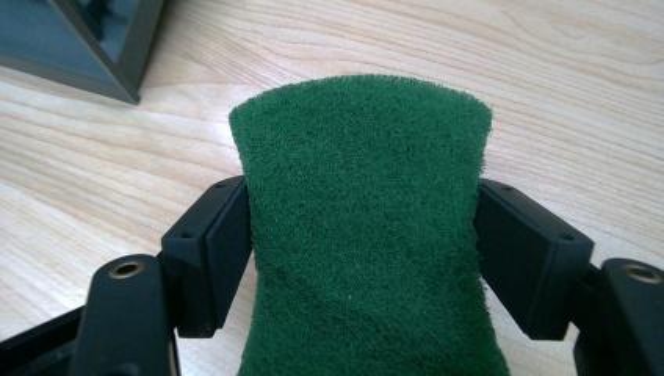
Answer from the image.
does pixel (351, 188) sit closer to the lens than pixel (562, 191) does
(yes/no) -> Yes
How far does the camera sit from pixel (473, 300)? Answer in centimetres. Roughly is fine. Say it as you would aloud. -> Nine centimetres
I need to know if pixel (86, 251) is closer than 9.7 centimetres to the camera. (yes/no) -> No
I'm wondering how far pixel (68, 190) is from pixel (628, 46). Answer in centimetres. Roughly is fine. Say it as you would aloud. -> Twenty-six centimetres
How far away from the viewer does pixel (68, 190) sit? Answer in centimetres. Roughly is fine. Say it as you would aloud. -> Fourteen centimetres
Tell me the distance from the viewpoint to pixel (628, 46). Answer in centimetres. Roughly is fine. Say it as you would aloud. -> Seventeen centimetres
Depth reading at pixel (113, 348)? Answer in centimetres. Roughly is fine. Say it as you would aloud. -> Five centimetres
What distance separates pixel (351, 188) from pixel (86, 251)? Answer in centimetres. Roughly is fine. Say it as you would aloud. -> Eleven centimetres
